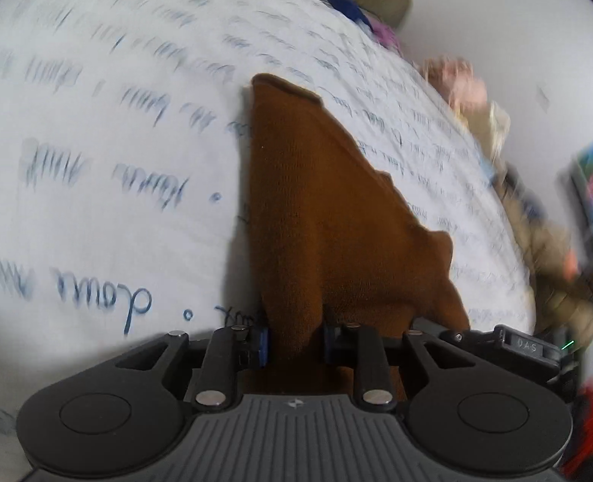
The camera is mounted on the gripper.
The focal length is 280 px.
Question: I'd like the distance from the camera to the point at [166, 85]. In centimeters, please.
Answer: 16.7

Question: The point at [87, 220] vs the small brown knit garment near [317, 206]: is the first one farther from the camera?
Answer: no

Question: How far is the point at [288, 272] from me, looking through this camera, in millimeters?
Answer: 134

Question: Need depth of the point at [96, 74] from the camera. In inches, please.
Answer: 5.2

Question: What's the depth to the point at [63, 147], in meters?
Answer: 0.110

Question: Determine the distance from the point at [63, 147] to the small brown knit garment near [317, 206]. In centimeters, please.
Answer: 15.2

